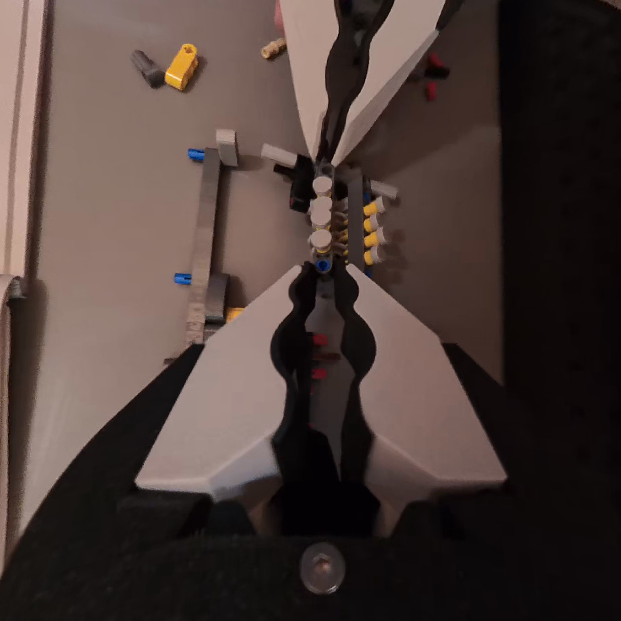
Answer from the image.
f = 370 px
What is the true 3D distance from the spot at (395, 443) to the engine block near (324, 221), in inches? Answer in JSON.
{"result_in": 3.8}
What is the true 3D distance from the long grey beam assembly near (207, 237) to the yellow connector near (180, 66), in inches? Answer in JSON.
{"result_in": 3.6}
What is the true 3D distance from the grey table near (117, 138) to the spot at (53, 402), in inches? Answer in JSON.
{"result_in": 4.9}
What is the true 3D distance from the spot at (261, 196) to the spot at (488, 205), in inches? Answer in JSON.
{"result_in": 5.3}
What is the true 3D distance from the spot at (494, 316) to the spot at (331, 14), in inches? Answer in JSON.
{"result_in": 6.4}
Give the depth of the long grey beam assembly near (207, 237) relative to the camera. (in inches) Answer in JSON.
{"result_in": 6.9}
